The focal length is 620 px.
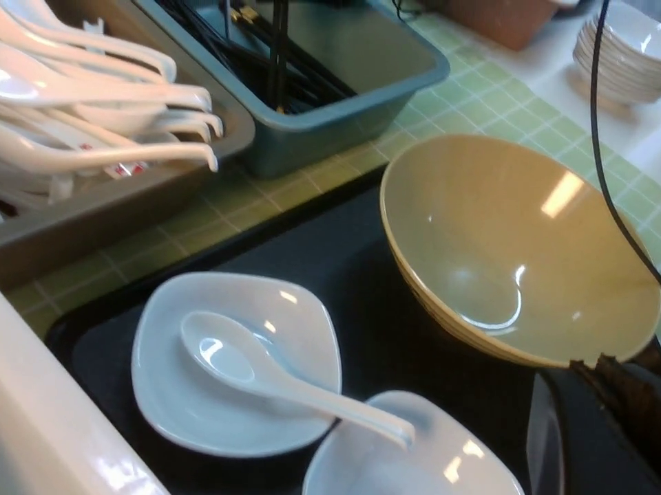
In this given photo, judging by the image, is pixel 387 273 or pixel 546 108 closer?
pixel 387 273

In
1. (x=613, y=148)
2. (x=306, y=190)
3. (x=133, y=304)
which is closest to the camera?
(x=133, y=304)

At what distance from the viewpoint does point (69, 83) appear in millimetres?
411

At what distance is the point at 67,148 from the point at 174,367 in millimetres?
155

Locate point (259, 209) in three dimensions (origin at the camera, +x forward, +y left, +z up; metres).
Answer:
(0.518, 0.059, 0.032)

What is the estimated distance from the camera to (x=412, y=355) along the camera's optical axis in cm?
45.2

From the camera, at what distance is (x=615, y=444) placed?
8.6 cm

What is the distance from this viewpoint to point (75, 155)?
0.39m

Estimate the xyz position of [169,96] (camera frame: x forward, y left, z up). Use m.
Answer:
(0.424, 0.107, 0.101)

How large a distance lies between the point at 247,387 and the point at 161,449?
5.9 centimetres

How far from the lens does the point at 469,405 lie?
0.43 meters

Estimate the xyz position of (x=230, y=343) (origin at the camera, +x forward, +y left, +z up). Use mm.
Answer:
(398, 64, -61)

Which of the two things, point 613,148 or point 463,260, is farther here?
point 613,148

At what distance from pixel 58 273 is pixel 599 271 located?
1.295 ft

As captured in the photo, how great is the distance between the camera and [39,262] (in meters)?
0.40

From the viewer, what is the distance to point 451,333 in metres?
0.44

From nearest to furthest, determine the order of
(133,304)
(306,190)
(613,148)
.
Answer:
(133,304) < (306,190) < (613,148)

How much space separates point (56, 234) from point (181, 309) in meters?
0.09

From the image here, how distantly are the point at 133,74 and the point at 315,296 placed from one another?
0.19 m

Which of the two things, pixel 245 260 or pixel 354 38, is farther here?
pixel 354 38

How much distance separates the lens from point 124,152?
0.39 meters

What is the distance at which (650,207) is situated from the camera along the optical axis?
0.67 meters

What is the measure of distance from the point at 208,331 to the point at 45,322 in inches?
4.07
